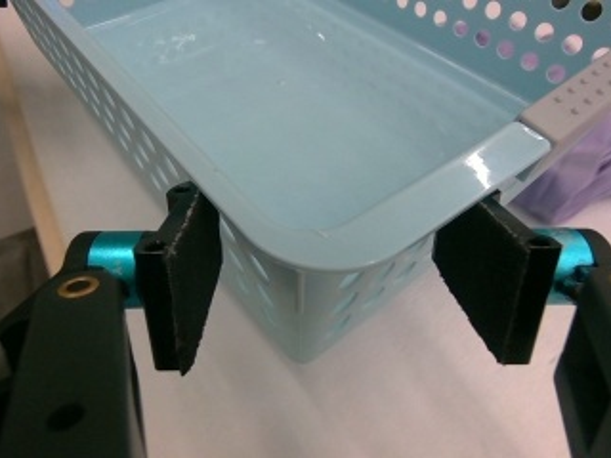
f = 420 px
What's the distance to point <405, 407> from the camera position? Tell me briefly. Somewhere near 170 mm.
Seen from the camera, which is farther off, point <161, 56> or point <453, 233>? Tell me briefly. Point <161, 56> is more distant.
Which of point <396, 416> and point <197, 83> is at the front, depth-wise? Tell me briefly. Point <396, 416> is the nearer one.
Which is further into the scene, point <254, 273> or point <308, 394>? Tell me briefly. Point <308, 394>, I'd say.
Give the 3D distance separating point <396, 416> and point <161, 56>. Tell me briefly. Around 247 mm.
